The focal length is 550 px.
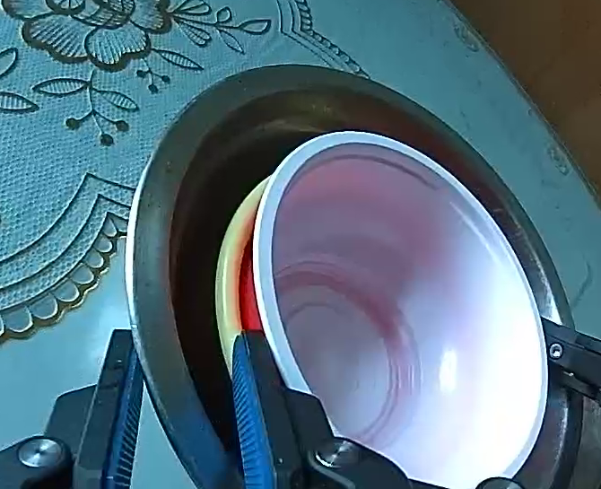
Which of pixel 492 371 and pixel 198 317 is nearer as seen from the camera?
pixel 198 317

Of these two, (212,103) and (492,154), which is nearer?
(212,103)

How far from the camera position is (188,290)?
0.13 m

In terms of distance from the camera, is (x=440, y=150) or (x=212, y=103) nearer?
(x=212, y=103)

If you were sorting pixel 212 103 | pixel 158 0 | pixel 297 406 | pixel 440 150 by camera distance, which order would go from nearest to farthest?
pixel 297 406 < pixel 212 103 < pixel 440 150 < pixel 158 0

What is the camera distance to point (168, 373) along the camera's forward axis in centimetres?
10.7

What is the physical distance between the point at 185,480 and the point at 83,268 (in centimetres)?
7.8

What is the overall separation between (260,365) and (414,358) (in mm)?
88

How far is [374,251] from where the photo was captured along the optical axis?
0.18m

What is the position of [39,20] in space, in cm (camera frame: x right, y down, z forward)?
(-11.3, -10.0, 21.1)

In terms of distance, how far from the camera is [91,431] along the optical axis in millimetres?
82

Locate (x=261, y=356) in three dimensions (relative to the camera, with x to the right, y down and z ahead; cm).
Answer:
(-0.7, 2.2, 10.9)

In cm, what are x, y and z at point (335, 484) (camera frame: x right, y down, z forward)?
(0.6, 3.6, 7.7)

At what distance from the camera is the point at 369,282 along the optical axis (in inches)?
7.30

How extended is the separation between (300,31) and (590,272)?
26.7 centimetres

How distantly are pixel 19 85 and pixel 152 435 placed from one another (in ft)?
0.47

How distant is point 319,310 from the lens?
0.590ft

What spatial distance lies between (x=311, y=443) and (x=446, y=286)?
0.11m

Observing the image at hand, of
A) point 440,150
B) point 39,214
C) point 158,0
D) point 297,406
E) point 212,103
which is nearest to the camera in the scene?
point 297,406

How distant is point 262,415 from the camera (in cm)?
9.2

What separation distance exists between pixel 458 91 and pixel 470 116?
23 mm

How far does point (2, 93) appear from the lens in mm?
185

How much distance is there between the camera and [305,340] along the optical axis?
17.6 cm
